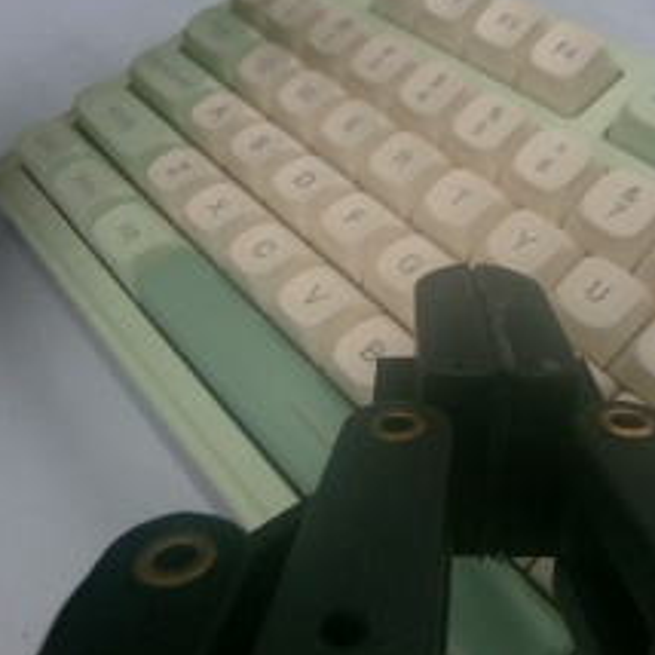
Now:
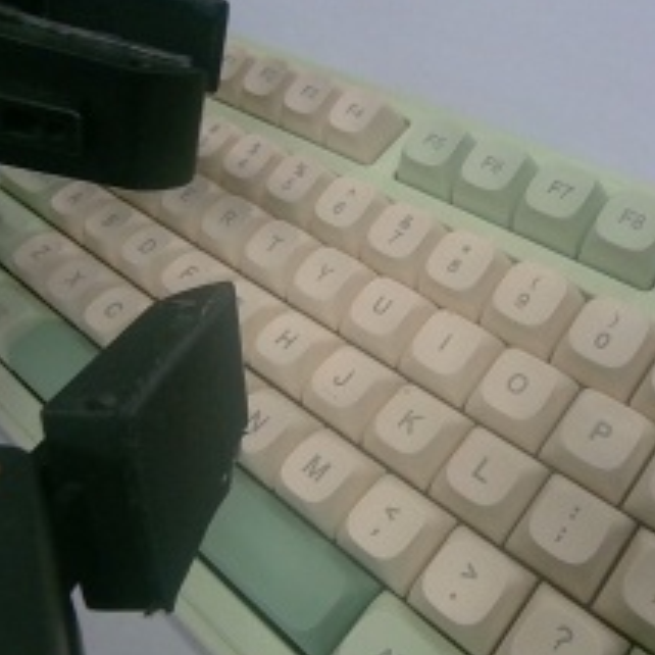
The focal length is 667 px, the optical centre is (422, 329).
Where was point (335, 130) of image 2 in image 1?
[536, 70]
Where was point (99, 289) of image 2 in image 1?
[245, 223]
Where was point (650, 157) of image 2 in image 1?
out of view
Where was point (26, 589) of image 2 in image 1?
on the gripper
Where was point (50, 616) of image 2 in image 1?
on the gripper
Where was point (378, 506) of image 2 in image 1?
hidden
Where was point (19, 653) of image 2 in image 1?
on the gripper
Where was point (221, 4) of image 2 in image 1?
moved
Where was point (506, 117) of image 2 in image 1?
out of view
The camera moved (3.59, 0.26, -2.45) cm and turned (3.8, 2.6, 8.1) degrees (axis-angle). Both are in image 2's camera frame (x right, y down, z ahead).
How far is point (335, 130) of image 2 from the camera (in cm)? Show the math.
In image 1: (536, 70)
Lens distortion: small
Without the rotation = (536, 70) rotated by (-3.8, -2.6, -8.1) degrees = (469, 110)
Parallax in x = 469 - 335 = 134 px
Pixels from centre = 469 - 422 = 47 px
Depth = (focal length * move right - pixels from centre * move ahead) / parallax = (667 * 3.59 - 47 * (-2.45)) / 134 = (2394.53 - (-115.15)) / 134 = 2509.68 / 134 = 18.7 cm
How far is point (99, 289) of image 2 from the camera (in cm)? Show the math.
In image 1: (245, 223)
Lens distortion: small
Without the rotation = (245, 223) rotated by (-3.8, -2.6, -8.1) degrees = (203, 295)
Parallax in x = 203 - 99 = 104 px
Pixels from centre = 203 - 422 = -219 px
Depth = (focal length * move right - pixels from centre * move ahead) / parallax = (667 * 3.59 - (-219) * (-2.45)) / 104 = (2394.53 - 536.55) / 104 = 1857.98 / 104 = 17.9 cm
